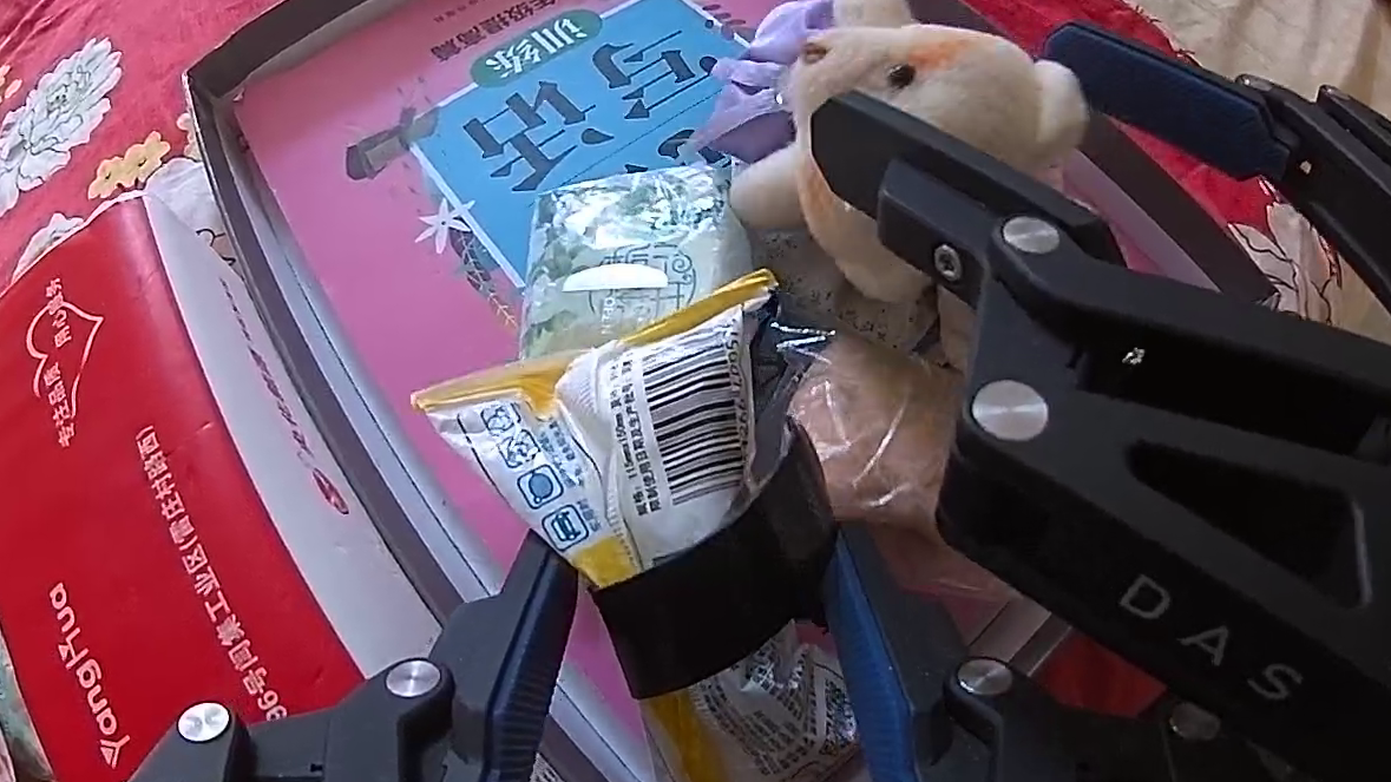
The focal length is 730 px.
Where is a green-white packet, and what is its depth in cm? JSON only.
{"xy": [631, 249], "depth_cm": 16.4}
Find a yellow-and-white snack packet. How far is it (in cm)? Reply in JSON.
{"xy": [643, 449], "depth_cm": 10.9}
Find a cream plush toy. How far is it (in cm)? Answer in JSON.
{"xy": [950, 96], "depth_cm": 12.4}
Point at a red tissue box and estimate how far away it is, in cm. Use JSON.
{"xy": [124, 473], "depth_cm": 9.1}
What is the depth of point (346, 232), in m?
0.202
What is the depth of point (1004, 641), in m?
0.146
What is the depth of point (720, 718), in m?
0.118
